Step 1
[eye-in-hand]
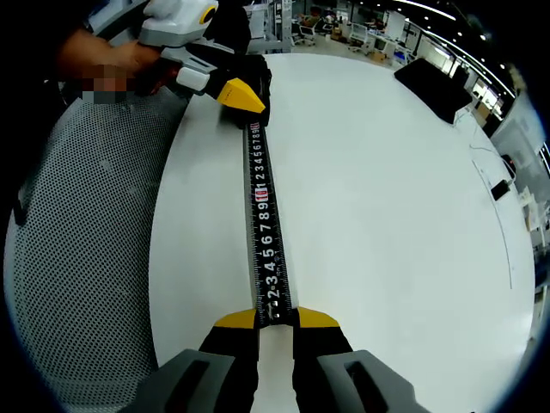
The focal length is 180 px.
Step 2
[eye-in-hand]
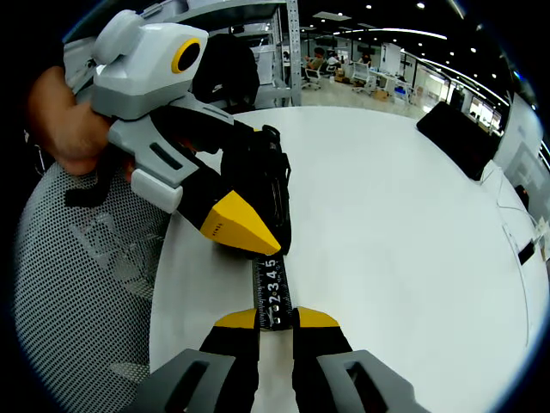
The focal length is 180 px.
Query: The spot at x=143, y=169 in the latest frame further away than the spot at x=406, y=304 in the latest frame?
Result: Nope
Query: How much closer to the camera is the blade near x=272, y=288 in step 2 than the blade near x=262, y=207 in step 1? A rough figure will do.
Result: 1 inch
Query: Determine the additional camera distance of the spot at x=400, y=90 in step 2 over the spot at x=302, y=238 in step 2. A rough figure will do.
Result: Roughly 93 inches
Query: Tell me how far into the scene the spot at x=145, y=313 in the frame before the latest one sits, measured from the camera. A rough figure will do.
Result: Roughly 5 inches
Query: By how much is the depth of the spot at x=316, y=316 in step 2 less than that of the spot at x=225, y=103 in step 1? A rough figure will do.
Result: 3 inches
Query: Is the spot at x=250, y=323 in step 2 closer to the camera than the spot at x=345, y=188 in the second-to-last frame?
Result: Yep
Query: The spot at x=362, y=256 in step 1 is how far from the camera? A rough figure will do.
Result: Roughly 6 inches
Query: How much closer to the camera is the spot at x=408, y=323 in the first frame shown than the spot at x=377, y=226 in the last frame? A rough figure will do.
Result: 2 inches
